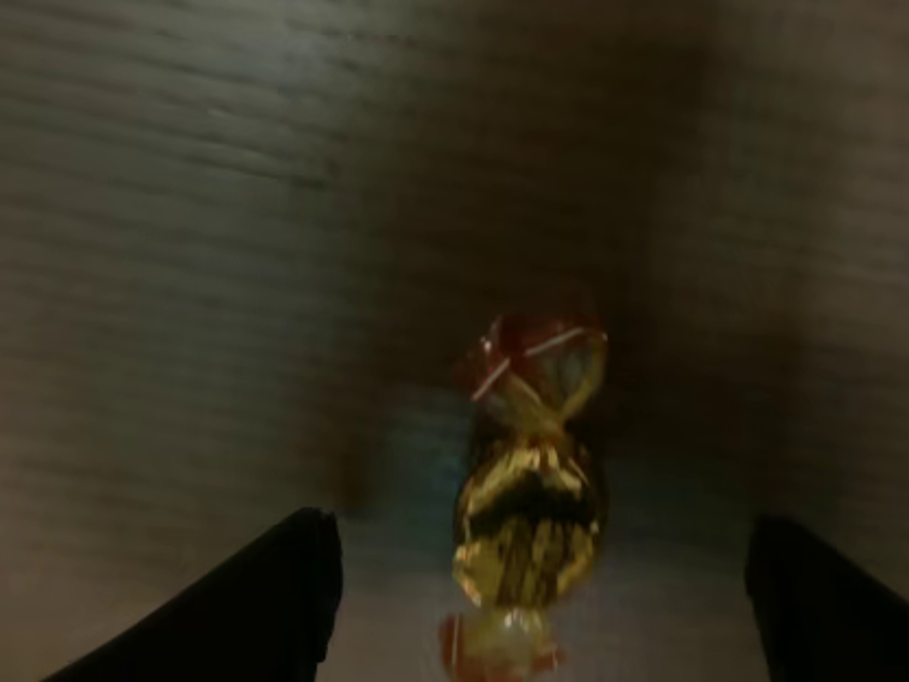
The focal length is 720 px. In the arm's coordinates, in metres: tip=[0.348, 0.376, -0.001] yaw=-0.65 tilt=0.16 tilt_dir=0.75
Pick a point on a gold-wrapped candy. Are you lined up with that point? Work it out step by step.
Gold-wrapped candy: at (529, 497)
Spot straight below the gripper: (555, 514)
Offset right in the picture ≈ -0.004 m
Offset up in the picture ≈ 0.006 m
Picture right, in the arm's axes = (cos(yaw), sin(yaw)) = (cos(-0.65), sin(-0.65)) = (0.796, -0.605)
Picture up, in the arm's axes = (-sin(yaw), cos(yaw)) = (0.605, 0.796)
Move = offset right * picture right + offset up * picture up = -0.004 * (0.796, -0.605) + 0.006 * (0.605, 0.796) = (0.000, 0.007) m
New position = tip + move = (0.348, 0.376) + (0.000, 0.007) = (0.348, 0.383) m
Length of the move = sqrt(0.000^2 + 0.007^2) = 0.007 m
Lined up (within 0.02 m)? 0.007 < 0.02, so yes
